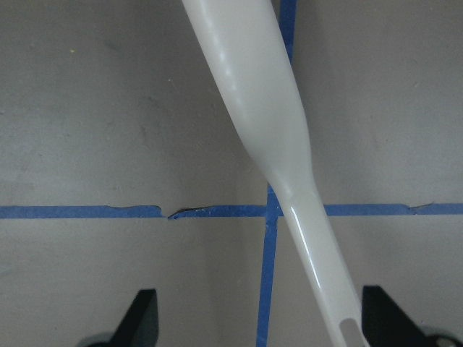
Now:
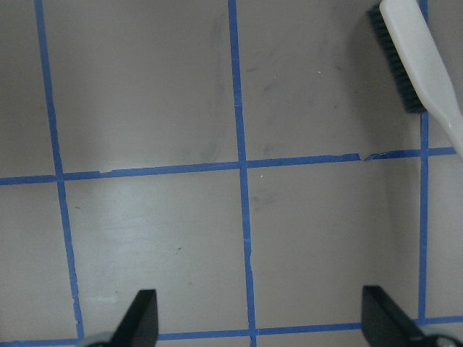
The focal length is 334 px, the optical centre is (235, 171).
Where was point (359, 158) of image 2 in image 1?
[159, 214]
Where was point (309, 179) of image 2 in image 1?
[72, 242]
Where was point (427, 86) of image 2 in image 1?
[251, 122]
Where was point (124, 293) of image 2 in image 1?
out of view
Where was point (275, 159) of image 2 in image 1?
[5, 207]
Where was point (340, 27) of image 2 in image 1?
out of view
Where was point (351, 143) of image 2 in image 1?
[144, 189]
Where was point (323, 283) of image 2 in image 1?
out of view
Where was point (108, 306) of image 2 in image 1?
out of view
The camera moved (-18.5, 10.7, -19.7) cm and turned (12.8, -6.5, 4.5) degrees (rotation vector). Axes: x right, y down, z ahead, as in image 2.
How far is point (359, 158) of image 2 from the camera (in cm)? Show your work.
In image 1: (159, 214)
Lens distortion: small
Without the rotation = (159, 214) rotated by (-12.8, 6.5, -4.5) degrees = (202, 297)
Disparity in x = 202 − 359 = -157 px
Pixels from centre = 202 − 235 = -33 px
Depth = (focal length × move right − pixels from centre × move ahead) / disparity = (334 × (-18.5) − (-33) × (-19.7)) / (-157) = (-6179 − 650.1) / (-157) = -6829.1 / (-157) = 43.5 cm
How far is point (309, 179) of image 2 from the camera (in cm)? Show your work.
In image 1: (72, 242)
Lens distortion: small
Without the rotation = (72, 242) rotated by (-12.8, 6.5, -4.5) degrees = (115, 332)
Disparity in x = 115 − 309 = -194 px
Pixels from centre = 115 − 235 = -120 px
Depth = (focal length × move right − pixels from centre × move ahead) / disparity = (334 × (-18.5) − (-120) × (-19.7)) / (-194) = (-6179 − 2364) / (-194) = -8543 / (-194) = 44.0 cm
